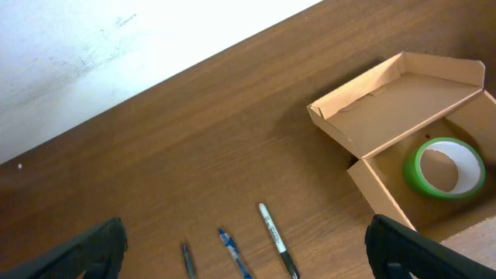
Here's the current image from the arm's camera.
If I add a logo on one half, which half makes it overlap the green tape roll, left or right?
right
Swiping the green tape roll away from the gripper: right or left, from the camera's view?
right
